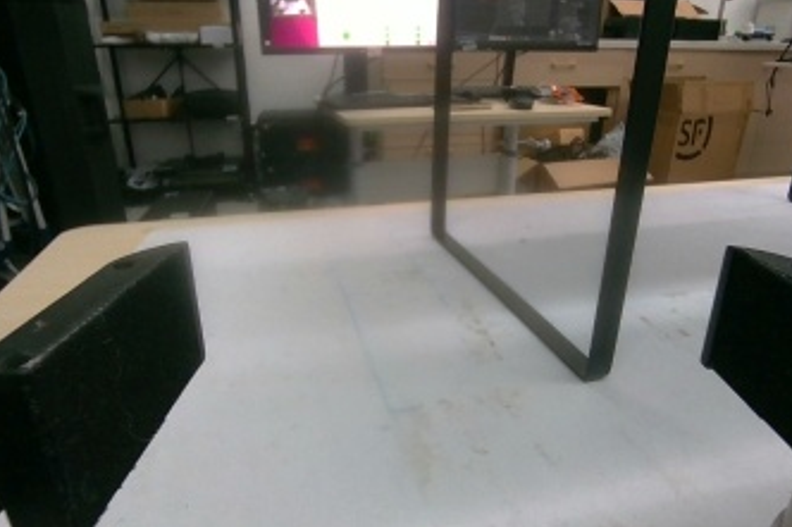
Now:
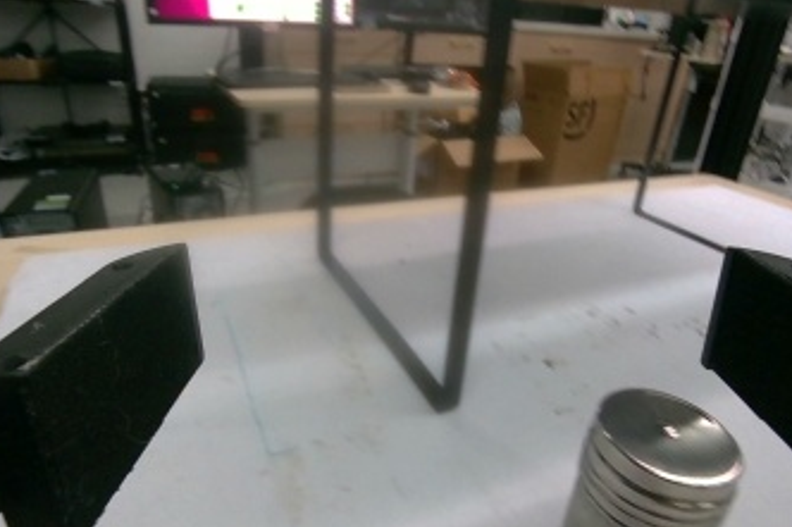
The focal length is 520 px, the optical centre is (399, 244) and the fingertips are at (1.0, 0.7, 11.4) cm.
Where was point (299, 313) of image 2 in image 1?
[415, 282]
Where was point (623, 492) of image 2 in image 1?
out of view
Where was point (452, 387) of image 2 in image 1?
[601, 356]
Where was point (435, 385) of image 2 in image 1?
[577, 353]
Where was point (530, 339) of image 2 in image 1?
[685, 315]
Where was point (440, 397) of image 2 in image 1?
[584, 365]
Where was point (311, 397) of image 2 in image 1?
[433, 358]
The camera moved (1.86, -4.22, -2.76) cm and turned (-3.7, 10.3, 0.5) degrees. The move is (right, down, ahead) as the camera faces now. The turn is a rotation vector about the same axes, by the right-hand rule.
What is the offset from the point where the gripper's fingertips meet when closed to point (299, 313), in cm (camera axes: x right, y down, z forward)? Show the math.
Same point in image 1: (415, 282)
Lens distortion: small
Corrected for the turn = (415, 282) rotated by (3.7, -10.3, -0.5) degrees = (321, 249)
Parallax in y = 249 − 313 = -64 px
Pixels from centre = 249 − 244 = 5 px
Depth = (focal length × move down − pixels from centre × move ahead) / parallax = (520 × (-4.22) − 5 × (-2.76)) / (-64) = (-2194.4 − (-13.8)) / (-64) = -2180.6 / (-64) = 34.1 cm
Right of the camera = (x − centre x) × depth / focal length = (299 − 399) × 34.1 / 520 = -6.6 cm
Down from the camera = (y − centre y) × depth / focal length = (313 − 244) × 34.1 / 520 = 4.5 cm
Offset = (right, down, depth) − fingertips = (-6.6, 4.5, 34.1) − (1.0, 0.7, 11.4) = (-7.6, 3.8, 22.7) cm
Between the fingers? no
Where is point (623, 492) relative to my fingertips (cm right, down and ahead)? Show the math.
Same point in image 1: out of view, so can't triangulate
Depth by eye ≈ 14.5 cm
Right of the camera = (x − centre x) × depth / focal length = (623 − 399) × 14.5 / 520 = 6.2 cm
Down from the camera = (y − centre y) × depth / focal length = (492 − 244) × 14.5 / 520 = 6.9 cm
Offset = (right, down, depth) − fingertips = (6.2, 6.9, 14.5) − (1.0, 0.7, 11.4) = (5.2, 6.2, 3.1) cm
Between the fingers? no
